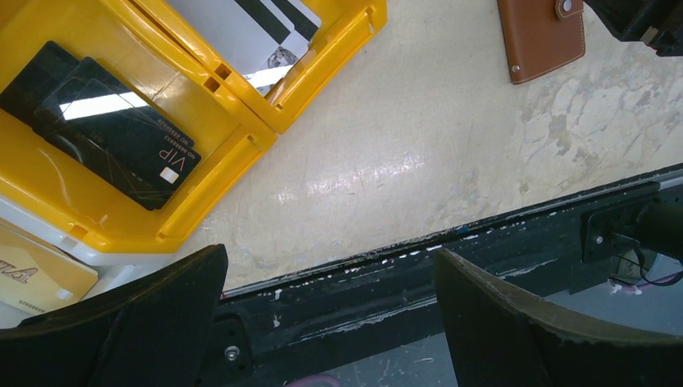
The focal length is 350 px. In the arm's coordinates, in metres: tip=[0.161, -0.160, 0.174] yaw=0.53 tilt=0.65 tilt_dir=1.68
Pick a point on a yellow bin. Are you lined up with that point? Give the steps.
Yellow bin: pixel (60, 201)
Where the gripper would land, going straight down: (280, 177)
Error right in the picture ≈ -0.131 m
Error up in the picture ≈ 0.007 m (as if seen from straight overhead; perspective puts the point's pixel below the landing spot)
Picture right, in the arm's axes = (cos(yaw), sin(yaw)) = (cos(0.53), sin(0.53)) = (0.863, 0.506)
Picture up, in the arm's axes = (-sin(yaw), cos(yaw)) = (-0.506, 0.863)
Move = error right × picture right + error up × picture up = -0.131 × (0.863, 0.506) + 0.007 × (-0.506, 0.863) = (-0.117, -0.060) m
Target = tip + move = (0.161, -0.160) + (-0.117, -0.060) = (0.044, -0.220) m
Distance to move = √((-0.117)² + (-0.060)²) = 0.131 m
Lined up (within 0.02 m)? 0.131 ≥ 0.02, so no
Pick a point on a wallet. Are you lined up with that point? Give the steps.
Wallet: pixel (541, 23)
Where the gripper would land, going straight down: (280, 177)
Error right in the picture ≈ 0.242 m
Error up in the picture ≈ 0.136 m
Picture right, in the arm's axes = (cos(yaw), sin(yaw)) = (cos(0.53), sin(0.53)) = (0.863, 0.506)
Picture up, in the arm's axes = (-sin(yaw), cos(yaw)) = (-0.506, 0.863)
Move = error right × picture right + error up × picture up = 0.242 × (0.863, 0.506) + 0.136 × (-0.506, 0.863) = (0.140, 0.240) m
Target = tip + move = (0.161, -0.160) + (0.140, 0.240) = (0.301, 0.080) m
Distance to move = √(0.140² + 0.240²) = 0.278 m
Lined up (within 0.02 m)? 0.278 ≥ 0.02, so no
